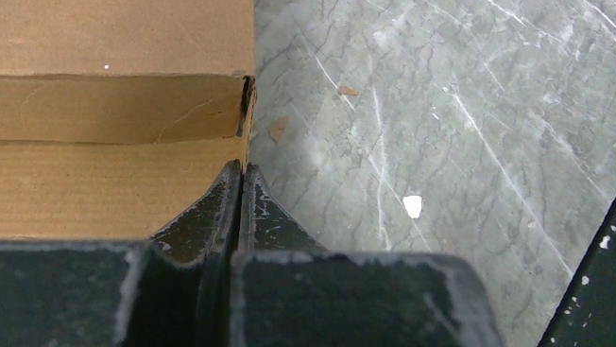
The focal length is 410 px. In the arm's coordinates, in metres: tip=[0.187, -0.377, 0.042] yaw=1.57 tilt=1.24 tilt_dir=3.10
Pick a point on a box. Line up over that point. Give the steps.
Box: at (59, 4)
Spot straight below the gripper: (241, 183)
Gap right in the picture ≈ -0.065 m
Gap up in the picture ≈ 0.047 m
Picture right, in the arm's axes = (cos(yaw), sin(yaw)) = (cos(1.57), sin(1.57)) = (0.001, 1.000)
Picture up, in the arm's axes = (-sin(yaw), cos(yaw)) = (-1.000, 0.001)
Move = gap right · picture right + gap up · picture up = -0.065 · (0.001, 1.000) + 0.047 · (-1.000, 0.001) = (-0.047, -0.065) m
Goal = tip + move = (0.187, -0.377) + (-0.047, -0.065) = (0.140, -0.442) m
Distance to move = √((-0.047)² + (-0.065)²) = 0.080 m
Lined up already (within 0.02 m)? 0.080 ≥ 0.02, so no
